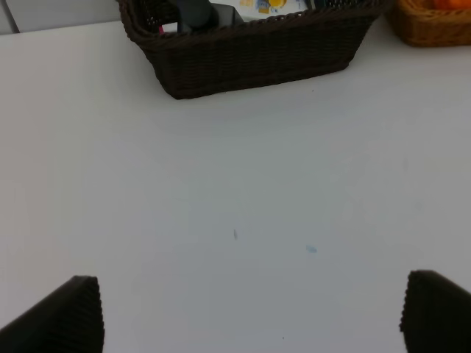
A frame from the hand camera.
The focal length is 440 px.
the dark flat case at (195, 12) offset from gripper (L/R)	5cm to the left
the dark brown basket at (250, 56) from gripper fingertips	40cm
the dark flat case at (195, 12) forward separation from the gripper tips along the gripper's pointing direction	40cm
